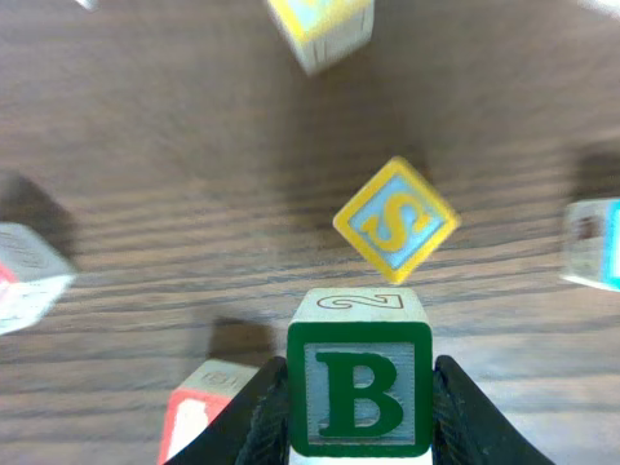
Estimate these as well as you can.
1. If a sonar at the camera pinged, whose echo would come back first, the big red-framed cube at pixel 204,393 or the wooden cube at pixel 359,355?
the wooden cube
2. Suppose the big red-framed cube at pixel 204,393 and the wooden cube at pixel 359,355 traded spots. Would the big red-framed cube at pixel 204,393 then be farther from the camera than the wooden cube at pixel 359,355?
no
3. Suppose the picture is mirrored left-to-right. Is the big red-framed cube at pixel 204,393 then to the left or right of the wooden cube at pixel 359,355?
right
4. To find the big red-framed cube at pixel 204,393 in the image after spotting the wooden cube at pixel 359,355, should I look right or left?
left
